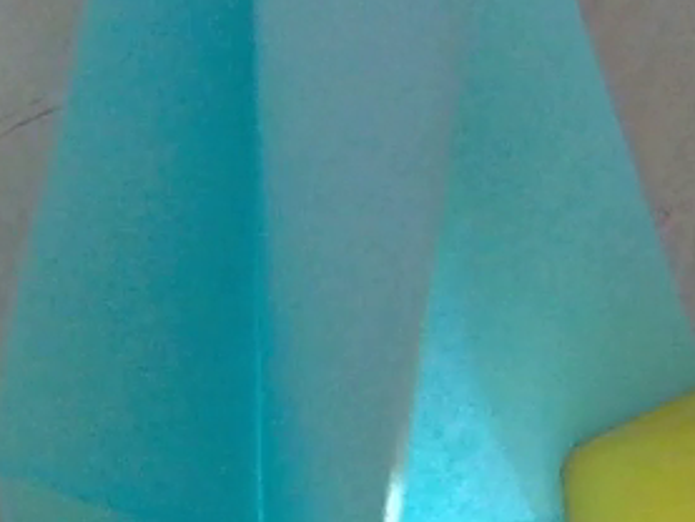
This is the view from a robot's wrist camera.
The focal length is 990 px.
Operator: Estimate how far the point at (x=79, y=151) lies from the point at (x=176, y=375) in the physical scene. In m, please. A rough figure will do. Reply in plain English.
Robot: Between the point at (x=176, y=375) and the point at (x=79, y=151), the distance is 0.03 m.
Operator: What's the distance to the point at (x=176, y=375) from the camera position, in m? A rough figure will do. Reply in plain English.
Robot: Seen from the camera, the point at (x=176, y=375) lies at a depth of 0.12 m.
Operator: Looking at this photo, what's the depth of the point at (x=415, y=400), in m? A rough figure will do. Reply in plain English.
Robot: The point at (x=415, y=400) lies at roughly 0.13 m from the camera.
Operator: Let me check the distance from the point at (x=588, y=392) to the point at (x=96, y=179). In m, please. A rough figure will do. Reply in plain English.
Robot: Measured point to point, the point at (x=588, y=392) and the point at (x=96, y=179) are 0.07 m apart.
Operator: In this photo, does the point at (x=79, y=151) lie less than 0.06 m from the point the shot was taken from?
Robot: No
